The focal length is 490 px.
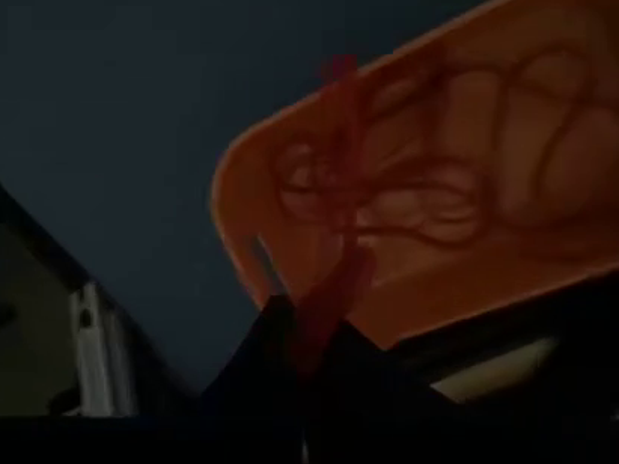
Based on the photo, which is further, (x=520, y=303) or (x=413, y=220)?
(x=413, y=220)

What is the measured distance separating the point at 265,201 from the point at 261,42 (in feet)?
0.213

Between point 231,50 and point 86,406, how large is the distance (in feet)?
0.596

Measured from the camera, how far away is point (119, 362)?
0.243m

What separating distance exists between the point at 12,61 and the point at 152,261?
113 millimetres

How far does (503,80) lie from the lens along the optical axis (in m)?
0.193

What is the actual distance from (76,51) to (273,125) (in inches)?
4.43

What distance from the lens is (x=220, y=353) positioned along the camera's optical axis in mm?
263

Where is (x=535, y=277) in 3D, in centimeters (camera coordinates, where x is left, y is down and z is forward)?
(-8.3, 1.7, 19.2)

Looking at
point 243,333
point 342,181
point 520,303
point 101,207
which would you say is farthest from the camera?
point 243,333

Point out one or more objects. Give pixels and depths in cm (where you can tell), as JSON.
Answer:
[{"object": "red rubber band", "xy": [327, 294]}, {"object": "orange-red basket", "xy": [490, 184], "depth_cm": 20.9}]

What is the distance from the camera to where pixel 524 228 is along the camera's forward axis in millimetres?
212

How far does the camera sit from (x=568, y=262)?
190 millimetres

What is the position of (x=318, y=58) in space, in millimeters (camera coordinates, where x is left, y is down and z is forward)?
(-3, -71, 201)

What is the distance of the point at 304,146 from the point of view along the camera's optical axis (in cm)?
20.6

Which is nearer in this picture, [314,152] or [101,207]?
[314,152]

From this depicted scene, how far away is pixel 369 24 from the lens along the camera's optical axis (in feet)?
0.643

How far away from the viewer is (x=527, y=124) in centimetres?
19.9
